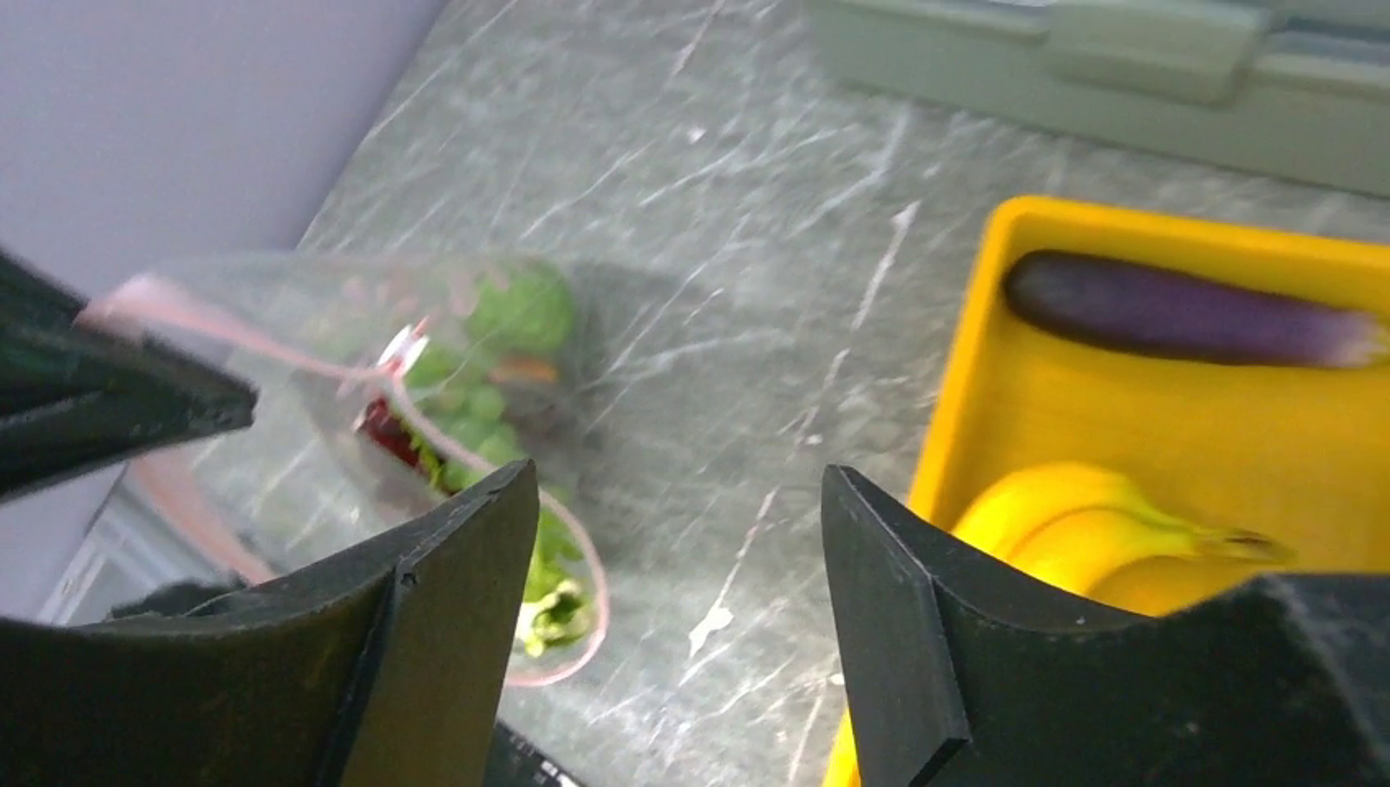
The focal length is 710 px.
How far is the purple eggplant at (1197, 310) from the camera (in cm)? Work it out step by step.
Actual span ≈ 4.2 cm
Opposite edges: (1188, 359), (1203, 279)
Span in pixels = √((1203 - 1188)² + (359 - 279)²) = 81 px
Depth = focal length · actual span / span in pixels = 710 · 4.2 / 81 = 36.8 cm
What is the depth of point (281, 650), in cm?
6.1
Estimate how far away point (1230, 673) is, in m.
0.038
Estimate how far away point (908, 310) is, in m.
0.459
